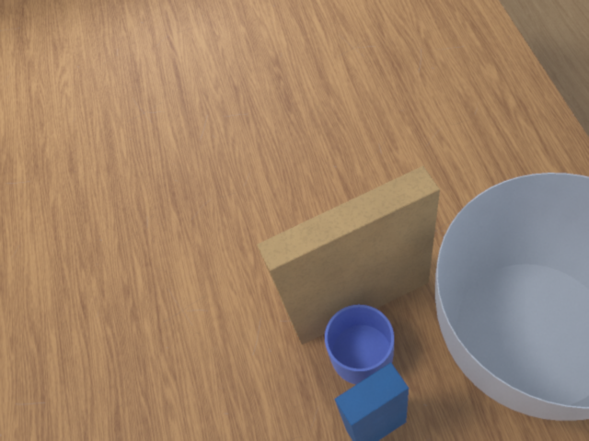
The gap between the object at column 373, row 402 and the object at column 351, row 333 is 0.028 m.
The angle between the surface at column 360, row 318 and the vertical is 1°.
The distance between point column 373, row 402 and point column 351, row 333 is 0.212 m.
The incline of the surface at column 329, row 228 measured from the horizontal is 0°.
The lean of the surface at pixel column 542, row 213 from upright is 9°.
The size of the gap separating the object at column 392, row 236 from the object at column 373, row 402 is 0.115 m.
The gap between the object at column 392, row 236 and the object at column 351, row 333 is 0.005 m.
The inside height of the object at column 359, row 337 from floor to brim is 0.064 m.
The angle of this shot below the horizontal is 60°.
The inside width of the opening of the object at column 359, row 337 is 0.076 m.
